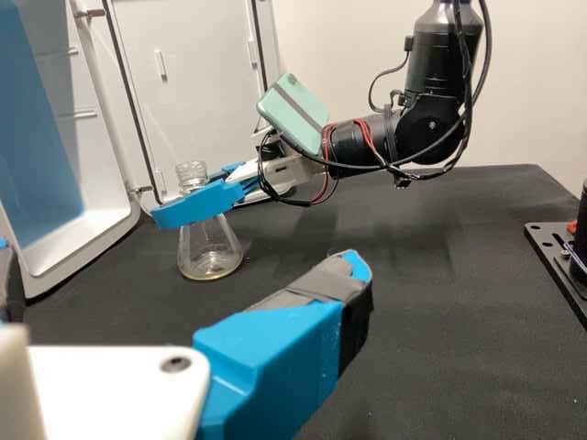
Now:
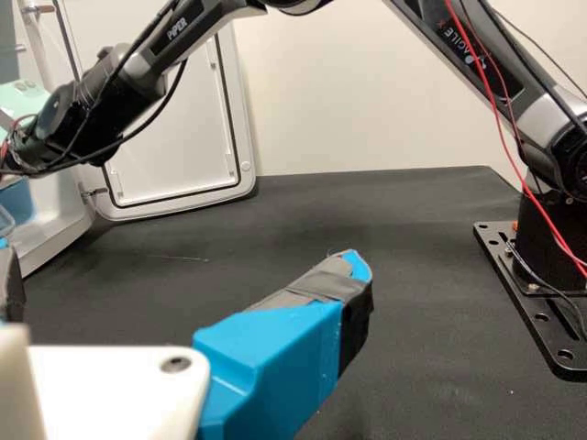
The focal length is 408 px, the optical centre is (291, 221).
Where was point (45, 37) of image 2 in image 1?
[96, 41]
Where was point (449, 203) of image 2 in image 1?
[497, 202]
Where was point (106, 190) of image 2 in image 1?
[151, 188]
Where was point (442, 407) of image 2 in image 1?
[501, 414]
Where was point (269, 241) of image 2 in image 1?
[310, 240]
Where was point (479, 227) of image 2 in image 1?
[531, 228]
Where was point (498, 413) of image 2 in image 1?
[561, 422]
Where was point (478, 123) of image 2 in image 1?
[526, 120]
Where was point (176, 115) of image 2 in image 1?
[218, 115]
